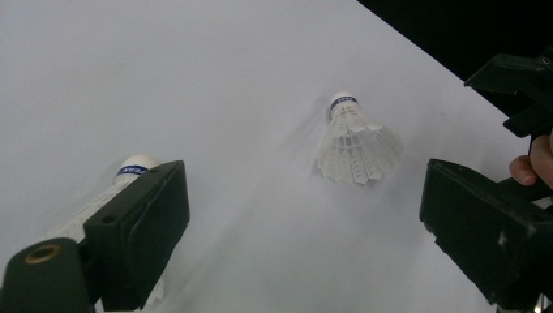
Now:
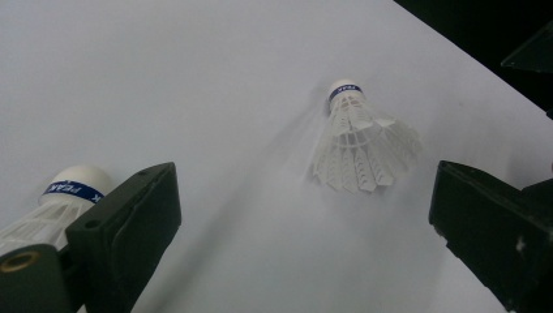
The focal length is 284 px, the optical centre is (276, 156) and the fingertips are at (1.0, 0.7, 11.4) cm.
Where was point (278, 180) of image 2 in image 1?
[288, 173]
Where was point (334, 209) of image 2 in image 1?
[333, 197]
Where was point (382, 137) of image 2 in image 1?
[373, 140]
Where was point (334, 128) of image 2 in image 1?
[335, 132]
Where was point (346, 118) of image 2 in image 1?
[344, 123]
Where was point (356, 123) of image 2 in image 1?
[352, 127]
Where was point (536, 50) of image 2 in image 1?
[487, 75]
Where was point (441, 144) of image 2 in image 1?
[424, 146]
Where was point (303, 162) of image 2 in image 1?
[308, 158]
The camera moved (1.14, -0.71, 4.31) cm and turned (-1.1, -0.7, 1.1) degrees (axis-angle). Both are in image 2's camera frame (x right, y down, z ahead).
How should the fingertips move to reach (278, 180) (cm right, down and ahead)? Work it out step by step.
Same point in image 1: (288, 173)
Lens distortion: small, but the point shifts too little to triangulate reliably
Estimated depth ≈ 18.2 cm
Right of the camera = (x - centre x) · depth / focal length = (278 - 276) · 18.2 / 284 = 0.1 cm
Down from the camera = (y - centre y) · depth / focal length = (180 - 156) · 18.2 / 284 = 1.5 cm
From the fingertips = (right, down, depth) - fingertips = (0.1, 1.5, 18.2) - (1.0, 0.7, 11.4) = (-0.9, 0.8, 6.8) cm
Is that point where the fingertips would close? no
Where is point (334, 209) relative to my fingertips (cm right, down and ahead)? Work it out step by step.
Same point in image 1: (333, 197)
Lens distortion: small
With the camera's turn undone = (333, 197) rotated by (1.1, 0.7, -1.1) degrees = (337, 190)
Parallax in y = 190 - 209 = -19 px
Pixels from centre = 190 - 156 = 34 px
Depth = (focal length · move down - pixels from centre · move ahead) / parallax = (284 · (-0.71) - 34 · 4.31) / (-19) = (-201.64 - 146.54) / (-19) = -348.18 / (-19) = 18.3 cm
Right of the camera = (x - centre x) · depth / focal length = (334 - 276) · 18.3 / 284 = 3.7 cm
Down from the camera = (y - centre y) · depth / focal length = (209 - 156) · 18.3 / 284 = 3.4 cm
From the fingertips = (right, down, depth) - fingertips = (3.7, 3.4, 18.3) - (1.0, 0.7, 11.4) = (2.7, 2.7, 6.9) cm
Is that point where the fingertips would close? no
